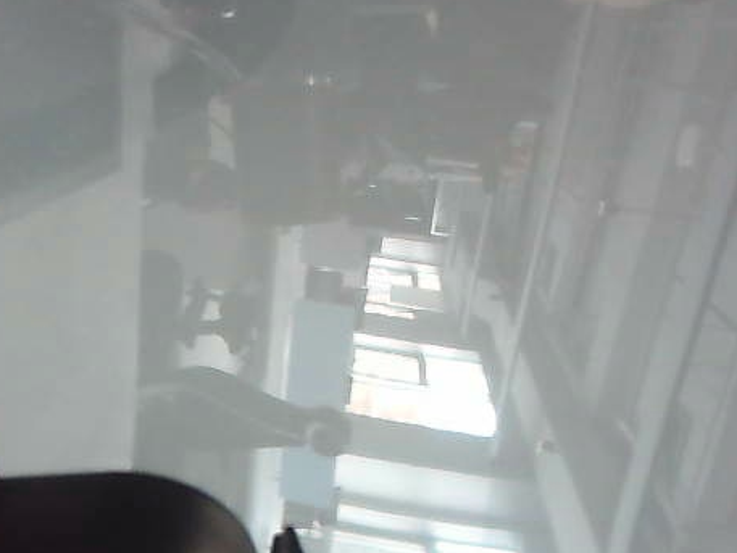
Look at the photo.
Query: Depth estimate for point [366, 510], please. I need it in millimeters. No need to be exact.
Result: Approximately 396mm.
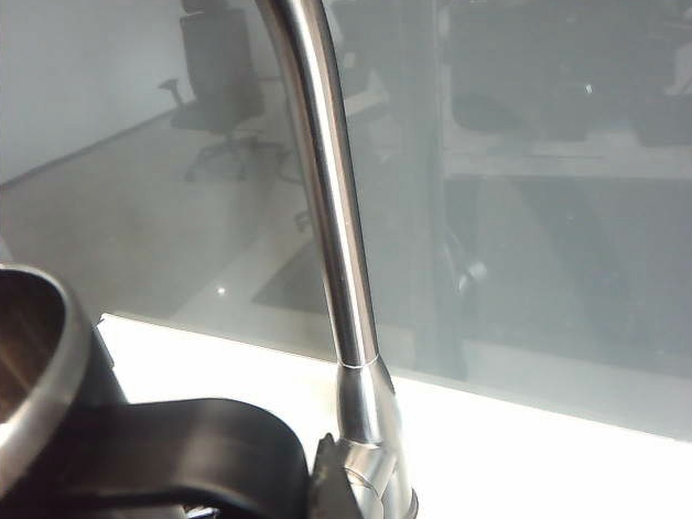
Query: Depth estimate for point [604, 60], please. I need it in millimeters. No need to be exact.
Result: Approximately 226mm.
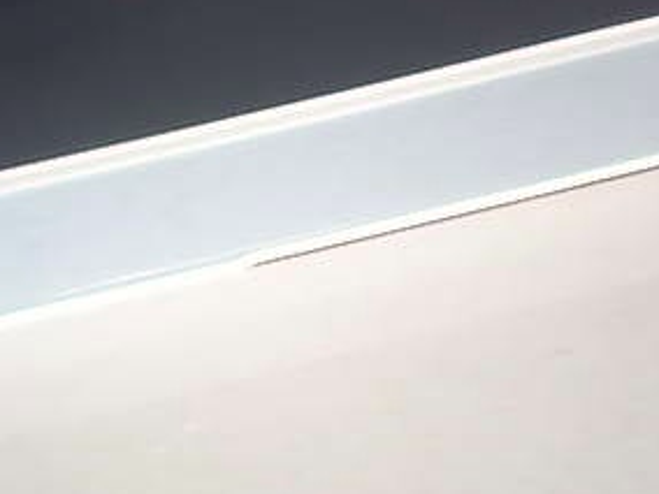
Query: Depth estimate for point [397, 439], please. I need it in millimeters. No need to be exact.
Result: Approximately 316mm.
